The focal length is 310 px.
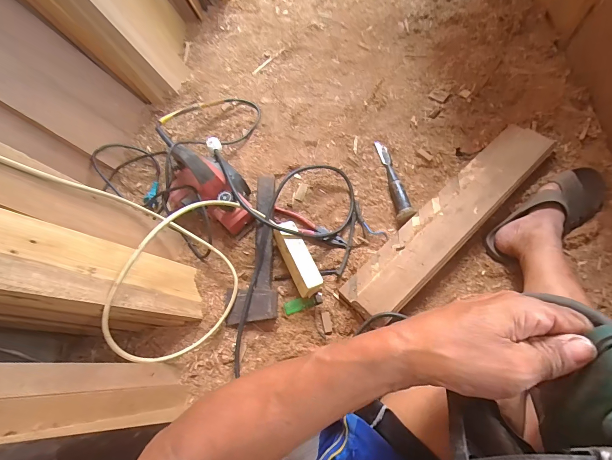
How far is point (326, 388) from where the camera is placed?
0.24m

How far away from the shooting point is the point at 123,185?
88.2cm

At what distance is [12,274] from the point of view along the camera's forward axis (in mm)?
417

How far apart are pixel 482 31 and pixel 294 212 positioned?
86.4cm

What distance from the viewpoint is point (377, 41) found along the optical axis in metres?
1.05

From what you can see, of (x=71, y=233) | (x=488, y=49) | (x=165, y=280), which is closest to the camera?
(x=71, y=233)

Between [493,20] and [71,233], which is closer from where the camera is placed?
[71,233]

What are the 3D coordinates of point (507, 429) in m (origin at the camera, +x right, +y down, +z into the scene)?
(0.193, 0.190, 0.300)

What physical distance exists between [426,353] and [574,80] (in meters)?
0.97

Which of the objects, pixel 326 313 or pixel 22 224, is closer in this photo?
pixel 22 224

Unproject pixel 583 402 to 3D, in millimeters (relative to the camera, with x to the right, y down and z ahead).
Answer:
(180, 112, 204)

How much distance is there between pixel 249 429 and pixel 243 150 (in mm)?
737

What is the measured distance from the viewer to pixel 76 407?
1.382 feet

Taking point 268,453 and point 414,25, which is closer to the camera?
point 268,453

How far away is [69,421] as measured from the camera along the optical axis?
407mm

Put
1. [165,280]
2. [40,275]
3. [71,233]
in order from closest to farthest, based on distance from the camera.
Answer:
[40,275] → [71,233] → [165,280]

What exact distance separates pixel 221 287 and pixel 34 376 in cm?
35.2

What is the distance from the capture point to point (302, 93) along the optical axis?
3.090ft

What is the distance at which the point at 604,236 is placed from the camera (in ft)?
2.19

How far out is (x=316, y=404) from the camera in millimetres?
247

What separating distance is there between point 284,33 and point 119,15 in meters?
0.50

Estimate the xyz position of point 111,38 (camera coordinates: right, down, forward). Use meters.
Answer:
(-0.501, -0.492, 0.811)

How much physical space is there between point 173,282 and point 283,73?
2.358 ft
